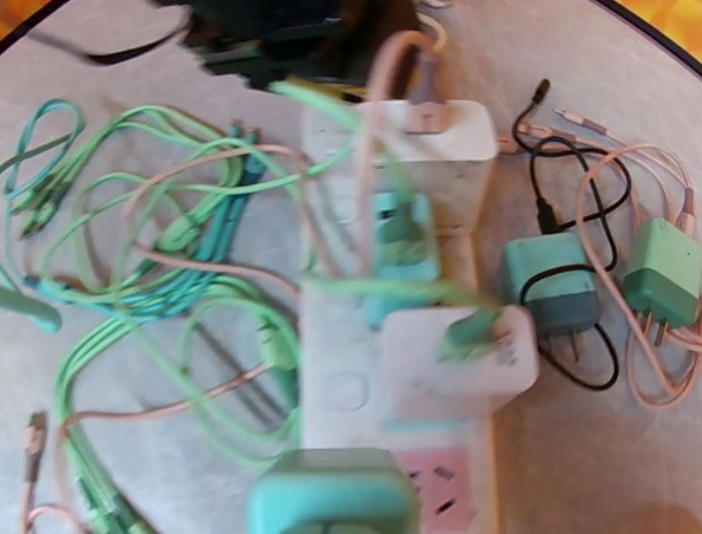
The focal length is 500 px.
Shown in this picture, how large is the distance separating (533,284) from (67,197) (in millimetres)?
280

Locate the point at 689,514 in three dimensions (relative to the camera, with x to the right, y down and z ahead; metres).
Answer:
(0.183, 0.125, 0.188)

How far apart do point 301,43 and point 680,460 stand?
26.8 centimetres

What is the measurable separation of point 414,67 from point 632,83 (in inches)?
9.13

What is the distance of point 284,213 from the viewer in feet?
0.880

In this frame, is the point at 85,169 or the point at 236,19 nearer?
the point at 236,19

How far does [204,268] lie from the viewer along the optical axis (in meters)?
0.246

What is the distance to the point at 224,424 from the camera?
22.1 cm

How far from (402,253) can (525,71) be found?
0.226 meters

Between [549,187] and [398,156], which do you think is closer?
[398,156]

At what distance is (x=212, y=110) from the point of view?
12.01 inches

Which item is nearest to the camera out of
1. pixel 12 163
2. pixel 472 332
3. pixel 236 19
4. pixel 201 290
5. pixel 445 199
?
pixel 472 332

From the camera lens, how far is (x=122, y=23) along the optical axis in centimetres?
36.4

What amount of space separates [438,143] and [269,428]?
145 mm

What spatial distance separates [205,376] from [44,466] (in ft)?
0.352

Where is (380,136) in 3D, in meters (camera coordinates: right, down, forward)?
(0.011, -0.048, 0.181)

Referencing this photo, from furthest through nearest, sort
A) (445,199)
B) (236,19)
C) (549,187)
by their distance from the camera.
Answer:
(549,187) → (445,199) → (236,19)

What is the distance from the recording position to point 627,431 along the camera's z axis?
0.211 meters

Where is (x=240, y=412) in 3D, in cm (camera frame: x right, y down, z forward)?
(-5.2, 6.8, 22.3)

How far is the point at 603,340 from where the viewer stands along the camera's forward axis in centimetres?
23.2

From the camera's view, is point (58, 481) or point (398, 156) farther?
point (58, 481)

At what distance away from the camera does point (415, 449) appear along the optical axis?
0.185 meters

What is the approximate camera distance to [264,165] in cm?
27.9
